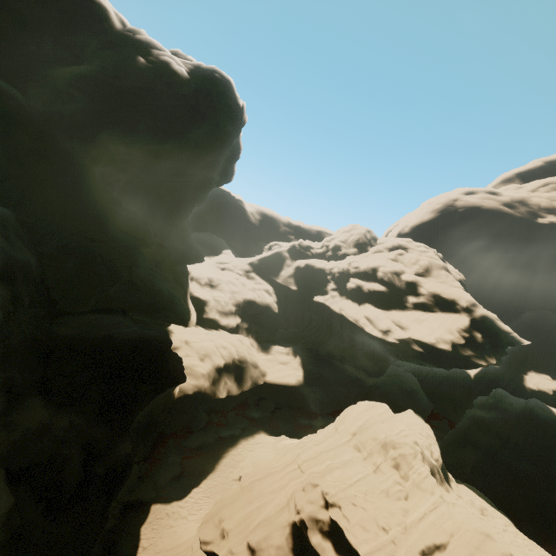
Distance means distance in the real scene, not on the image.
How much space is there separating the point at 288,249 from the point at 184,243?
29.9 meters

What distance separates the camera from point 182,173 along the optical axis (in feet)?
78.1

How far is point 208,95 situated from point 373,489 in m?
31.0

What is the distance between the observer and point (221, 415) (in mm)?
26141

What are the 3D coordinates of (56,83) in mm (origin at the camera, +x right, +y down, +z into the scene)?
(-14701, -12910, 18484)

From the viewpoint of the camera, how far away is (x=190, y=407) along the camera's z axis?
23.0 m

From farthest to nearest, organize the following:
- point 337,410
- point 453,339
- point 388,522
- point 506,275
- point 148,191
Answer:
point 506,275 → point 337,410 → point 453,339 → point 148,191 → point 388,522

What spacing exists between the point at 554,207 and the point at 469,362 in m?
73.2

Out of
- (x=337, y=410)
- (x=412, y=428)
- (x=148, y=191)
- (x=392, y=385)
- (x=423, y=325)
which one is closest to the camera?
(x=412, y=428)

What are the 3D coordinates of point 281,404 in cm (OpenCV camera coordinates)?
(35, 1449, 3186)

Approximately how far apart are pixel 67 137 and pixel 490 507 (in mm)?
35170

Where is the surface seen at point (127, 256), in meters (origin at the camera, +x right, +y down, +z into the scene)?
(-9.90, -1.40, 18.27)

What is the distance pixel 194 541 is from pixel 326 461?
26.3ft

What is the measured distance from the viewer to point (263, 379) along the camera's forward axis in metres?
30.7

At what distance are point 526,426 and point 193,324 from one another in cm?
3401

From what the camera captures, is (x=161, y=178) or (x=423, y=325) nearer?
(x=161, y=178)

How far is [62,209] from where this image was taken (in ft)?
55.7

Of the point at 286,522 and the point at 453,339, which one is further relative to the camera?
the point at 453,339

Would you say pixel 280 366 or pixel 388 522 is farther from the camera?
pixel 280 366

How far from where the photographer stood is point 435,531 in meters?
12.5

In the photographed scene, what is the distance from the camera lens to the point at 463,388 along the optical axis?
45.2 meters

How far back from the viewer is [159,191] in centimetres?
2316

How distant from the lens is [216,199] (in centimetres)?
6247
